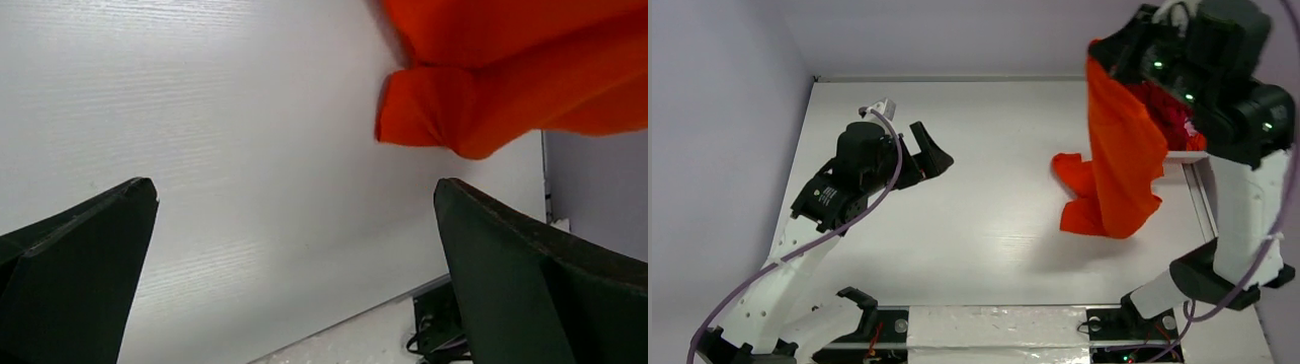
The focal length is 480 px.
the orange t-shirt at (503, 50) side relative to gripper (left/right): right
